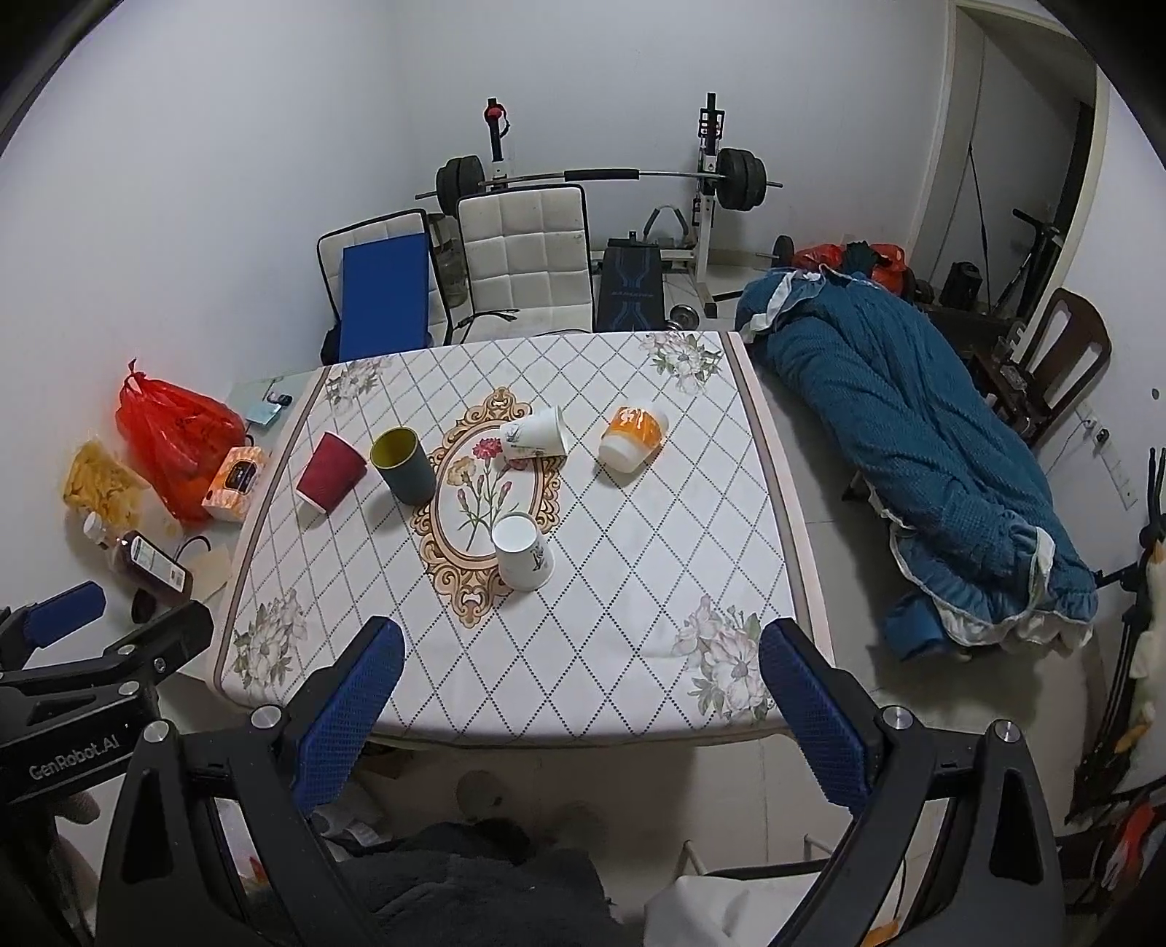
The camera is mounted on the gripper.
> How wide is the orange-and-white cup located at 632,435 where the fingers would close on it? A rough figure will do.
8 cm
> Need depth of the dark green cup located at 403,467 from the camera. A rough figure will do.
Roughly 56 cm.
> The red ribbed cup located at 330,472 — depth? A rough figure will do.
Roughly 62 cm from the viewpoint.
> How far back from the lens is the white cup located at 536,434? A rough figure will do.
I'd say 63 cm.
